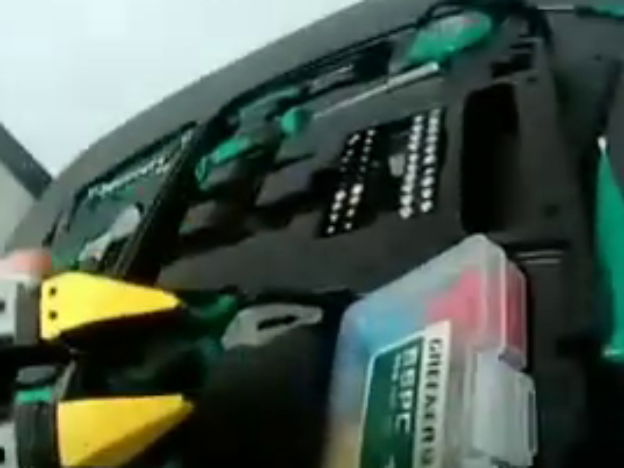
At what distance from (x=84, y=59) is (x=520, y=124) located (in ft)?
2.610

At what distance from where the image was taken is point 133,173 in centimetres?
47.3

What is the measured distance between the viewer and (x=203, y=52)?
2.305 ft

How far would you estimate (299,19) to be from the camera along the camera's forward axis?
62.4 centimetres

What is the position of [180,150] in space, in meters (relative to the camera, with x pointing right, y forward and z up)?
(-0.119, 0.425, 0.075)

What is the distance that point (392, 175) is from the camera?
0.234m

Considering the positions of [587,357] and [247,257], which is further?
[247,257]

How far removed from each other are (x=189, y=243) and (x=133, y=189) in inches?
6.76

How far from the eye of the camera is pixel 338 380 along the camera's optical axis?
169 millimetres

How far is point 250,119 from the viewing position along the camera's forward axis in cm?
39.5

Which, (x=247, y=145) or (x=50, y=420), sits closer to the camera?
(x=50, y=420)

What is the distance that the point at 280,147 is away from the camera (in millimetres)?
318

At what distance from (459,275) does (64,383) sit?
274mm

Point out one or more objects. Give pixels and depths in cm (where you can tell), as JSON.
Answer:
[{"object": "open black toolbox", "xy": [369, 159], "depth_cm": 25.4}, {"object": "clear plastic bit case", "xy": [427, 438]}, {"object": "green screwdriver", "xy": [618, 266], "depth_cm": 15.6}]

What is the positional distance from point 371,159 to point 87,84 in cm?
75.2

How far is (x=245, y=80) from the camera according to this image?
0.553m

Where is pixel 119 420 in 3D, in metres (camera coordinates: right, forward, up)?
(-0.062, 0.135, -0.052)

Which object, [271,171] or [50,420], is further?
[271,171]
